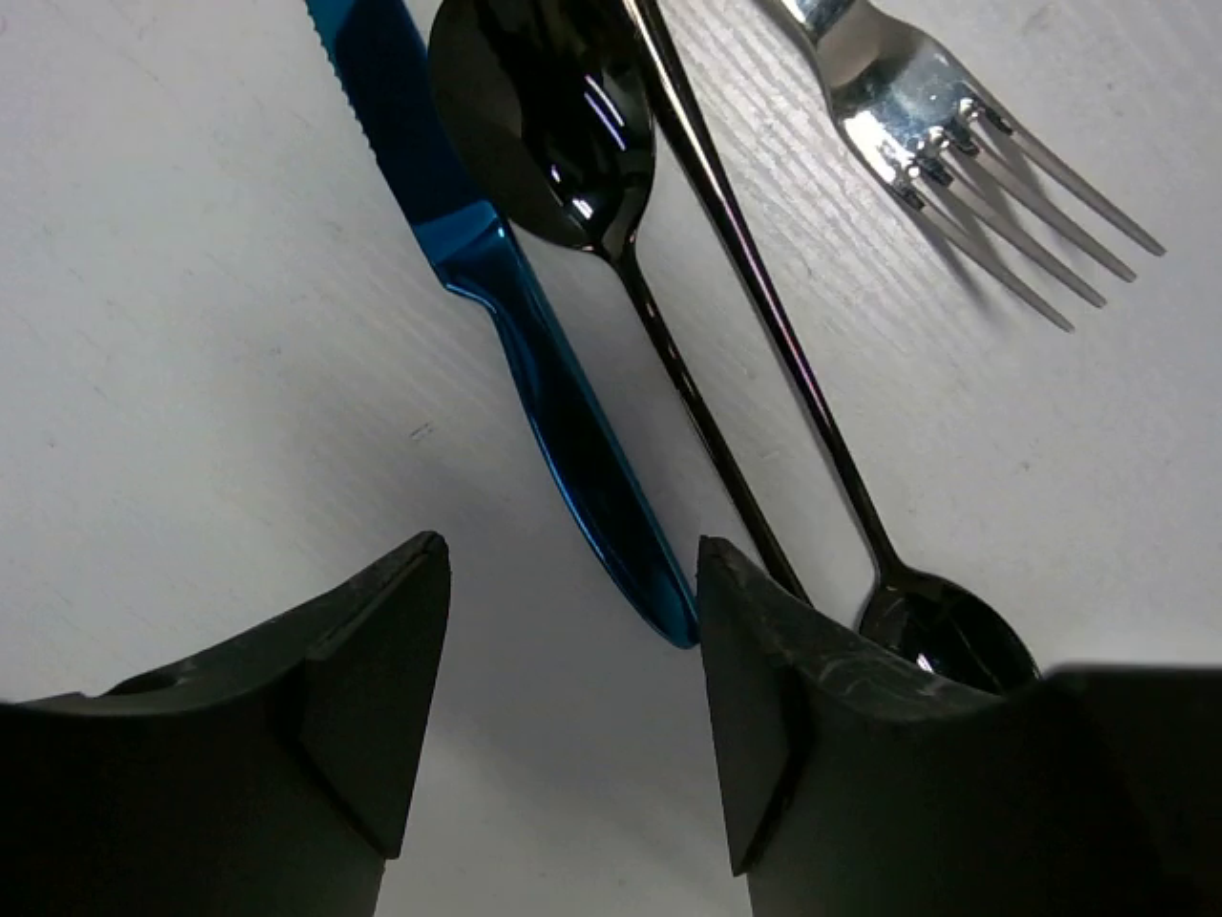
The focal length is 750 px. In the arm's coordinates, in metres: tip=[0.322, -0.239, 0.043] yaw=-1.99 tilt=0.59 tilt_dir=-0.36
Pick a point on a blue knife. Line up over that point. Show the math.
Blue knife: pixel (371, 39)
Going straight down, the gripper lands at: (579, 498)
Gap right in the picture ≈ -0.042 m
Gap up in the picture ≈ 0.099 m
Picture right, in the arm's axes = (cos(yaw), sin(yaw)) = (cos(-1.99), sin(-1.99)) = (-0.407, -0.913)
Picture up, in the arm's axes = (-sin(yaw), cos(yaw)) = (0.913, -0.407)
Move = gap right · picture right + gap up · picture up = -0.042 · (-0.407, -0.913) + 0.099 · (0.913, -0.407) = (0.107, -0.002) m
Goal = tip + move = (0.322, -0.239) + (0.107, -0.002) = (0.429, -0.241) m
Length of the move = √(0.107² + (-0.002)²) = 0.107 m
Lined up before the move (within 0.02 m)? 0.107 ≥ 0.02, so no
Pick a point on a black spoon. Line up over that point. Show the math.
Black spoon: pixel (548, 123)
Going straight down, the gripper lands at: (579, 498)
Gap right in the picture ≈ -0.005 m
Gap up in the picture ≈ 0.081 m
Picture right, in the arm's axes = (cos(yaw), sin(yaw)) = (cos(-1.99), sin(-1.99)) = (-0.407, -0.913)
Picture up, in the arm's axes = (-sin(yaw), cos(yaw)) = (0.913, -0.407)
Move = gap right · picture right + gap up · picture up = -0.005 · (-0.407, -0.913) + 0.081 · (0.913, -0.407) = (0.076, -0.028) m
Goal = tip + move = (0.322, -0.239) + (0.076, -0.028) = (0.398, -0.267) m
Length of the move = √(0.076² + (-0.028)²) = 0.081 m
Lined up before the move (within 0.02 m)? 0.081 ≥ 0.02, so no
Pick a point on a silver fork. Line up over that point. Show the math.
Silver fork: pixel (919, 119)
Going straight down, the gripper lands at: (579, 498)
Gap right in the picture ≈ 0.068 m
Gap up in the picture ≈ 0.083 m
Picture right, in the arm's axes = (cos(yaw), sin(yaw)) = (cos(-1.99), sin(-1.99)) = (-0.407, -0.913)
Picture up, in the arm's axes = (-sin(yaw), cos(yaw)) = (0.913, -0.407)
Move = gap right · picture right + gap up · picture up = 0.068 · (-0.407, -0.913) + 0.083 · (0.913, -0.407) = (0.048, -0.096) m
Goal = tip + move = (0.322, -0.239) + (0.048, -0.096) = (0.370, -0.335) m
Length of the move = √(0.048² + (-0.096)²) = 0.107 m
Lined up before the move (within 0.02 m)? 0.107 ≥ 0.02, so no
